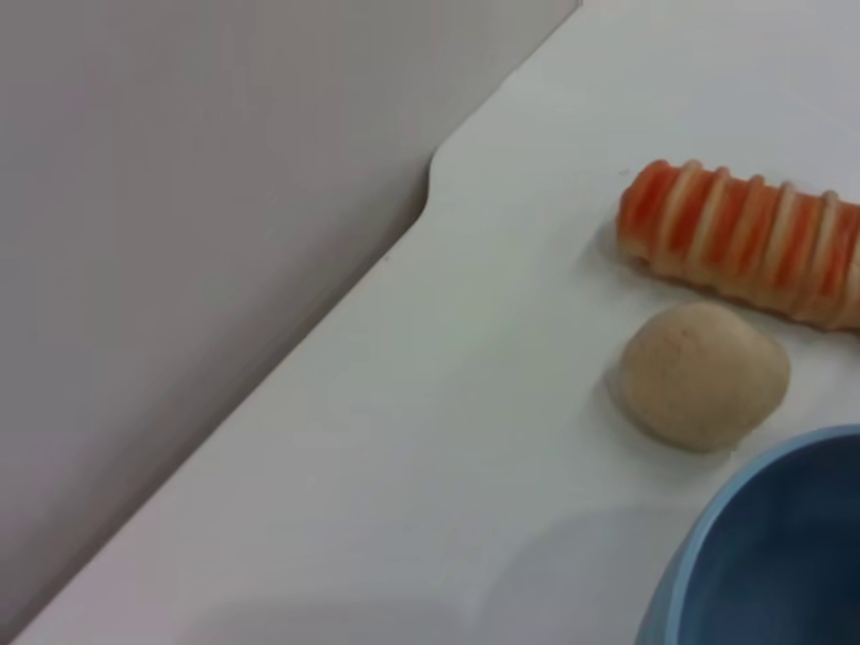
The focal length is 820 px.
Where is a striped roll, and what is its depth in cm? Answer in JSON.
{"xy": [749, 242], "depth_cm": 36.2}
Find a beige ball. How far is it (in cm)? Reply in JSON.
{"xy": [702, 372], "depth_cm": 31.2}
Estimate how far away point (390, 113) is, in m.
0.42
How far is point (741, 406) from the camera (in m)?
0.31
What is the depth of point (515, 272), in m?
0.41
